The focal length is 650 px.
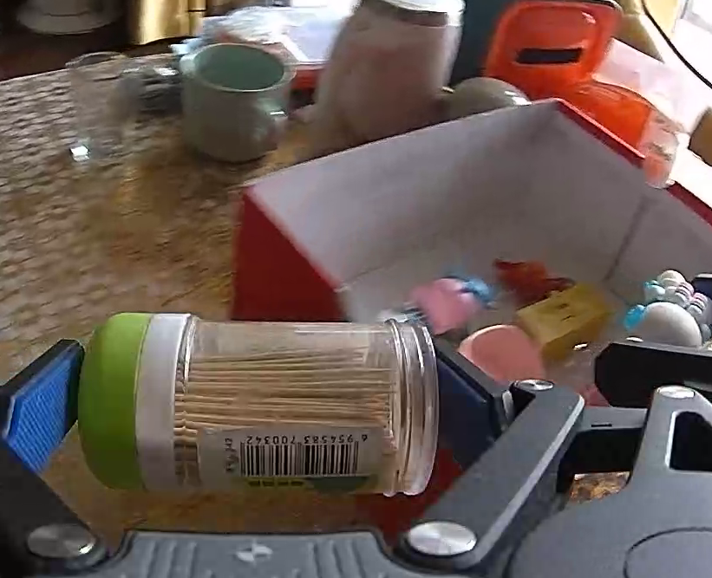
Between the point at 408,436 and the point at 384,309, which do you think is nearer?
the point at 408,436

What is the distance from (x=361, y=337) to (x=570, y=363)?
300mm

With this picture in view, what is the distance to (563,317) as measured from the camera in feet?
1.297

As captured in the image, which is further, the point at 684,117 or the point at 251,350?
the point at 684,117

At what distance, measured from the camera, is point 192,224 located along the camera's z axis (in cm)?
44.8

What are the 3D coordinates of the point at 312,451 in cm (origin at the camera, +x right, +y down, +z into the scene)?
(-0.8, 3.2, 12.5)

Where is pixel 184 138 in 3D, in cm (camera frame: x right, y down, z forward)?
(-14.3, -12.6, 52.1)

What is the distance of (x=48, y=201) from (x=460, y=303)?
0.300m

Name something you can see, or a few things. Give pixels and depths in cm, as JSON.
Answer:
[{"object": "toothpick jar", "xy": [267, 410], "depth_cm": 12.6}]

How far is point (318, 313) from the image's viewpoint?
295 millimetres

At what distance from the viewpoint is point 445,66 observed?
0.518 meters

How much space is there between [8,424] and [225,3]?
1803 millimetres

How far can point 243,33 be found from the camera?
22.33 inches

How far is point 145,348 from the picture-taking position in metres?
0.125

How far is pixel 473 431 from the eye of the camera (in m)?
0.117

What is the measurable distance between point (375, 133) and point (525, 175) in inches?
5.65

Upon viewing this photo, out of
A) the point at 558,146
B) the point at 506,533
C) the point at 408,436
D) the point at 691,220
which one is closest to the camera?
the point at 506,533

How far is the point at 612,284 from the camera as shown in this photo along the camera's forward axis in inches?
18.43
